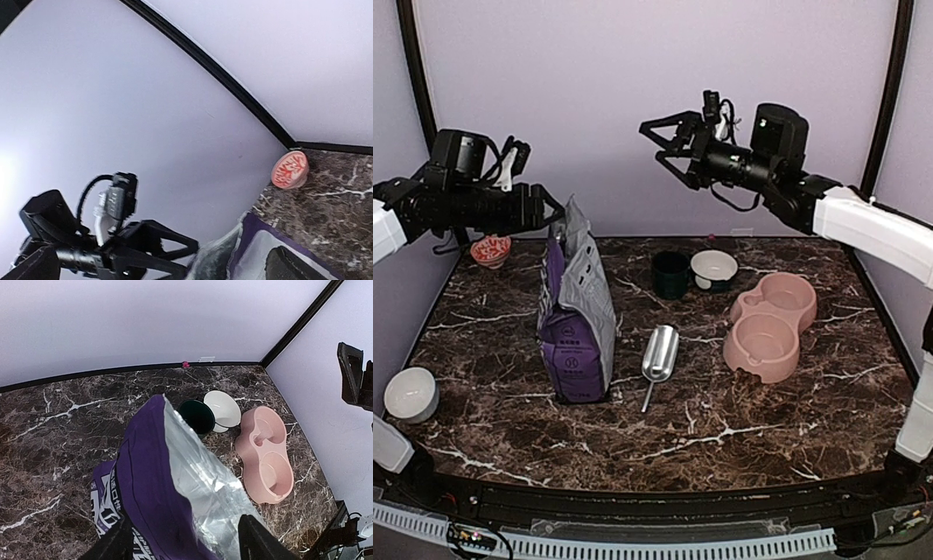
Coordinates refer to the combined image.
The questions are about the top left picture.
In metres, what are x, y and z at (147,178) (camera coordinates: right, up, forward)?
(-0.110, -0.107, 0.691)

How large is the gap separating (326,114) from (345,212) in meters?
0.24

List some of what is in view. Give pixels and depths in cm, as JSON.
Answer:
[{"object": "bag", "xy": [241, 268], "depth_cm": 26.0}]

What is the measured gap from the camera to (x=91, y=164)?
2.111 feet

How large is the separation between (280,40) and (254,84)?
0.762ft

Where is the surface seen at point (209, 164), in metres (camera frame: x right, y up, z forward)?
(0.068, -0.074, 0.747)

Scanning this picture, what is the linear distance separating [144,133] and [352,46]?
548mm

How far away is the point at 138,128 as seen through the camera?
2.233ft

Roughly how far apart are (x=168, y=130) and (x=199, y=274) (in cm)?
48.5

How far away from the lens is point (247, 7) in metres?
0.45

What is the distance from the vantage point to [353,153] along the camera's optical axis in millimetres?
531

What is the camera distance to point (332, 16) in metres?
0.33

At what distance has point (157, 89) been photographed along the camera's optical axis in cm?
69.6

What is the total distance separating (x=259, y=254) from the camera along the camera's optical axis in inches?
10.27

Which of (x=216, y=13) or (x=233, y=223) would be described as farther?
(x=233, y=223)

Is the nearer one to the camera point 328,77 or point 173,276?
point 173,276

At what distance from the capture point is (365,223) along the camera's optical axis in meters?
0.40

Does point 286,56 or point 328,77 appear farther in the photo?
point 286,56
